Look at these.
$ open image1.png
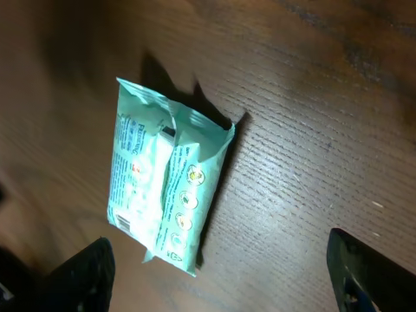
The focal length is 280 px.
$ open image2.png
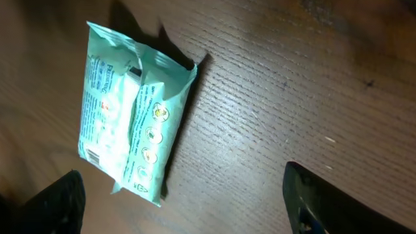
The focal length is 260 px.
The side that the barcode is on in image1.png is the left.
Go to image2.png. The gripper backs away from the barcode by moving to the right.
